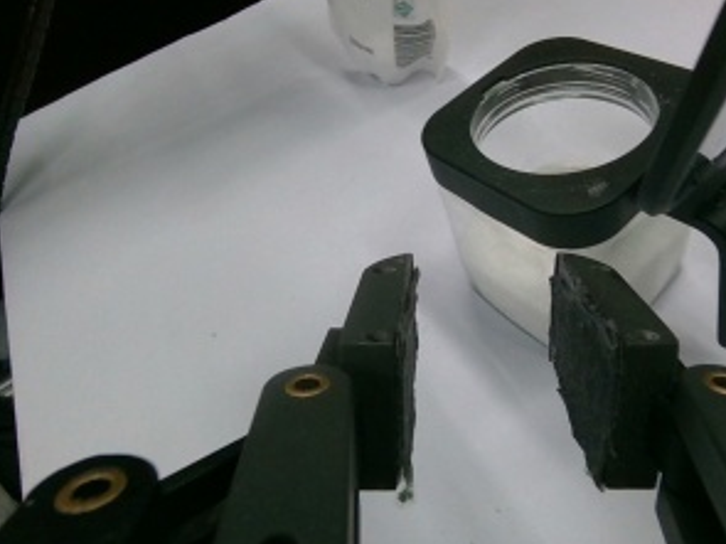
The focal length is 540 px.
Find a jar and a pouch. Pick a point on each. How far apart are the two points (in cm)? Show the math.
Jar: pixel (562, 185), depth ~ 14.4 cm
Pouch: pixel (382, 18), depth ~ 30.6 cm
Offset in the image plane ~ 13.8 cm
Depth offset = 30.6 - 14.4 = 16.2 cm
Total distance = sqrt(offset in the image plane**2 + depth offset**2) = sqrt(13.8**2 + 16.2**2) = 21.3 cm
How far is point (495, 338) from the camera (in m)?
0.214
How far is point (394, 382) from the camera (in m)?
0.074
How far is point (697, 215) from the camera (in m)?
0.138
